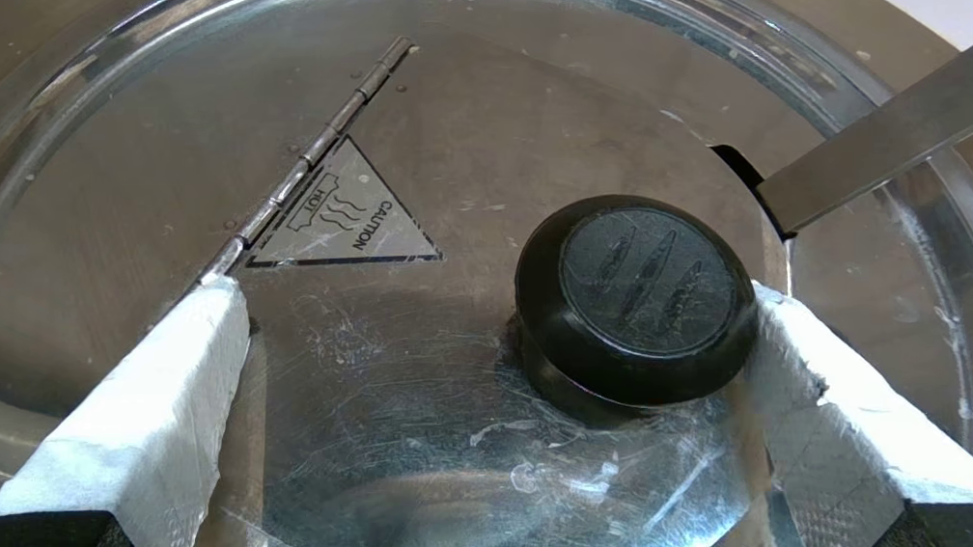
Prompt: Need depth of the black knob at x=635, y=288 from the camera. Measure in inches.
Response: 4.2 inches.

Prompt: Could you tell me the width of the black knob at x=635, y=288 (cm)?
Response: 4.0 centimeters.

